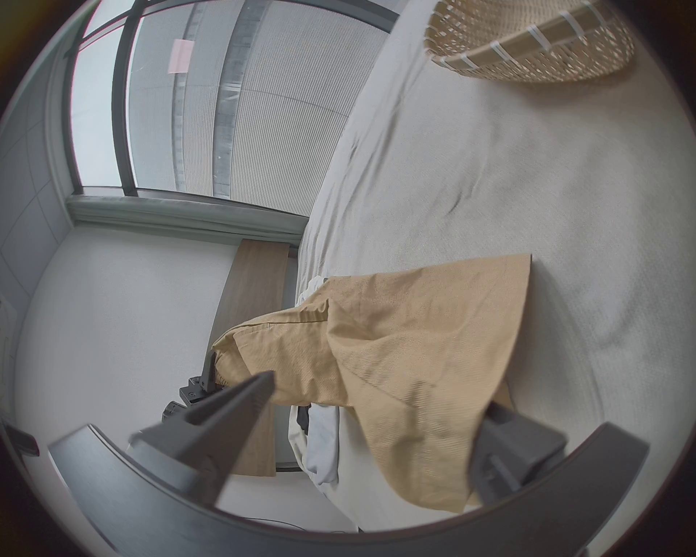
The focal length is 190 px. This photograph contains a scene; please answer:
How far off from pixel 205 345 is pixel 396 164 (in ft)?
4.016

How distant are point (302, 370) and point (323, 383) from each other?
2.7cm

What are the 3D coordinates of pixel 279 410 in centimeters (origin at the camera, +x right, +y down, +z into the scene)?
(-33.8, 65.2, 78.6)

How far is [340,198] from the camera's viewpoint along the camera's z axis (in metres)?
0.586

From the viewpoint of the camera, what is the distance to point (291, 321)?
220 millimetres

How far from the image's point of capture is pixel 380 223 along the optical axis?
327 millimetres

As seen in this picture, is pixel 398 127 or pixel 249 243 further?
pixel 249 243

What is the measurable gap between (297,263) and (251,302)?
528mm

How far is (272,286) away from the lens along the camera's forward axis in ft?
3.976

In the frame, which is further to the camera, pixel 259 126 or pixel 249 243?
pixel 249 243

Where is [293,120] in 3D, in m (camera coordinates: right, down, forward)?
(-0.322, -0.936, 0.879)

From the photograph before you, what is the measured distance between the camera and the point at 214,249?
1.301m

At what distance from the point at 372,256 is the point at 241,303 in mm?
1023

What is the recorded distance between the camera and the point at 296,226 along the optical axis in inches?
53.50

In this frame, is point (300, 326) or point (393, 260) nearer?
point (300, 326)

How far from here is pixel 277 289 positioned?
1.210 metres

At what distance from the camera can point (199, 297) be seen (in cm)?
103.6

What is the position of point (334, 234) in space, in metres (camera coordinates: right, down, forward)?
(-0.043, -0.142, 0.590)

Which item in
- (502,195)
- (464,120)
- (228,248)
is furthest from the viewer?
(228,248)

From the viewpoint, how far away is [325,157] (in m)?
1.088

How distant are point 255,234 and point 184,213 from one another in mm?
563

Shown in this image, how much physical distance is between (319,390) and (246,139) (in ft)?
4.505

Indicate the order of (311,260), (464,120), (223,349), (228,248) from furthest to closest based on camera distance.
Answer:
(228,248) → (311,260) → (223,349) → (464,120)
